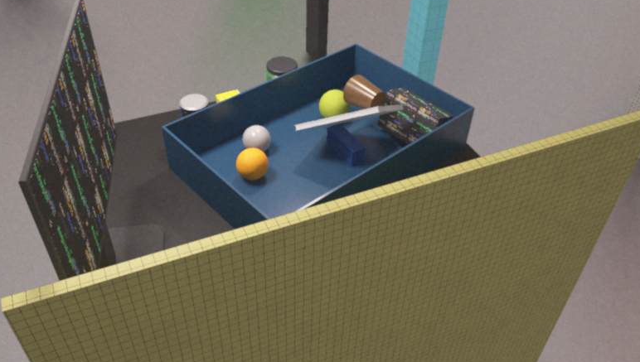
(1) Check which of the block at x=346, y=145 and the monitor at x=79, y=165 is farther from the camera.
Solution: The block is the more distant one.
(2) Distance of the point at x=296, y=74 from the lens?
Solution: Somewhere near 150 centimeters.
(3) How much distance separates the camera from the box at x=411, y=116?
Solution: Its depth is about 142 centimeters.
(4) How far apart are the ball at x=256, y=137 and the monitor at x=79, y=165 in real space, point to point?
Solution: My estimate is 53 centimeters.
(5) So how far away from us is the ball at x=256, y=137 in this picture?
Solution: That's 138 centimeters.
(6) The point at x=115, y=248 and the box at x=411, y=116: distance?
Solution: Just about 73 centimeters.
